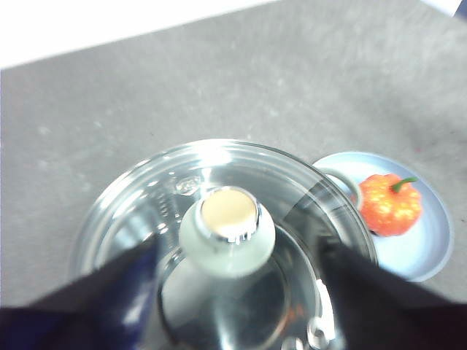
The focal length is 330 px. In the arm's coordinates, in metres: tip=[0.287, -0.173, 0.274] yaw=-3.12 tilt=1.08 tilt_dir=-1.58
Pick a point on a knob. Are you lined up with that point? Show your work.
Knob: pixel (228, 230)
Where the gripper would land if it went straight down: below the image
Offset right in the image ≈ -0.004 m
Offset up in the image ≈ 0.046 m
Image right, in the arm's axes = (cos(yaw), sin(yaw)) = (cos(-3.12), sin(-3.12)) = (-1.000, -0.022)
Image up, in the arm's axes = (-sin(yaw), cos(yaw)) = (0.022, -1.000)
Move = offset right × image right + offset up × image up = -0.004 × (-1.000, -0.022) + 0.046 × (0.022, -1.000) = (0.005, -0.046) m
Target = tip + move = (0.287, -0.173) + (0.005, -0.046) = (0.292, -0.219) m
Distance to move = √(0.005² + (-0.046)²) = 0.046 m
Lined up (within 0.02 m)? 0.046 ≥ 0.02, so no
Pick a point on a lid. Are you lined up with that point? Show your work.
Lid: pixel (147, 219)
Where the gripper would land if it went straight down: below the image
Offset right in the image ≈ -0.083 m
Offset up in the image ≈ 0.114 m
Image right, in the arm's axes = (cos(yaw), sin(yaw)) = (cos(-3.12), sin(-3.12)) = (-1.000, -0.022)
Image up, in the arm's axes = (-sin(yaw), cos(yaw)) = (0.022, -1.000)
Move = offset right × image right + offset up × image up = -0.083 × (-1.000, -0.022) + 0.114 × (0.022, -1.000) = (0.086, -0.112) m
Target = tip + move = (0.287, -0.173) + (0.086, -0.112) = (0.373, -0.285) m
Distance to move = √(0.086² + (-0.112)²) = 0.141 m
Lined up (within 0.02 m)? 0.141 ≥ 0.02, so no
